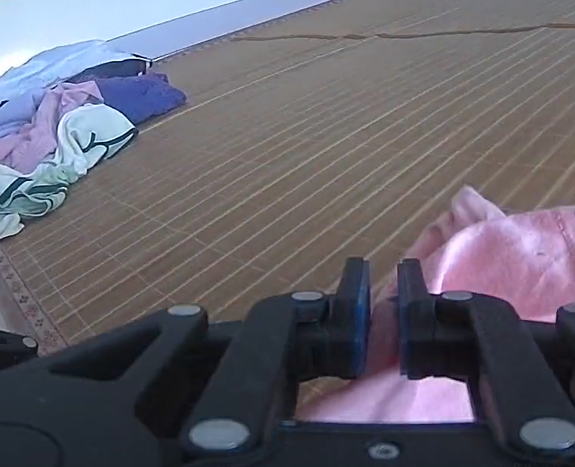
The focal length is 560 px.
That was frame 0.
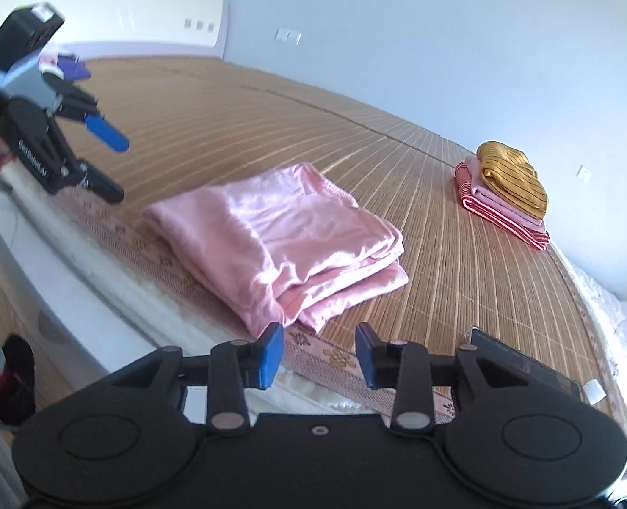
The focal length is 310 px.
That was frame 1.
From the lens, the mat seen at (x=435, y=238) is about 39cm away.
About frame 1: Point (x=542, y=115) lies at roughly 140cm from the camera.
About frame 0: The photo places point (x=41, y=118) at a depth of 72cm.
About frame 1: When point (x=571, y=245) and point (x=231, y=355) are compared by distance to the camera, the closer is point (x=231, y=355).
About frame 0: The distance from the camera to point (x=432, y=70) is 75cm.
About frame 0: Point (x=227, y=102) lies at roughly 87cm from the camera.
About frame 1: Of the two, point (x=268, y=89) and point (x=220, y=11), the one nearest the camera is point (x=268, y=89).
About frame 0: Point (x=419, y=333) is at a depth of 9cm.
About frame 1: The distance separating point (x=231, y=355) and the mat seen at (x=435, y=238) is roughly 36cm.
